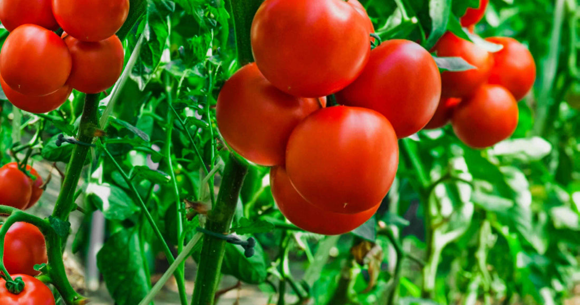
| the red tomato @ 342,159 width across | 6.8 centimeters. |
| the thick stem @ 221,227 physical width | 1.5 centimeters. |
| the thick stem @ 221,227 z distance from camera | 55.4 centimeters. |
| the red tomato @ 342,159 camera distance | 47.0 centimeters. |
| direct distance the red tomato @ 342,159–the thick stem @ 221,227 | 12.6 centimeters. |
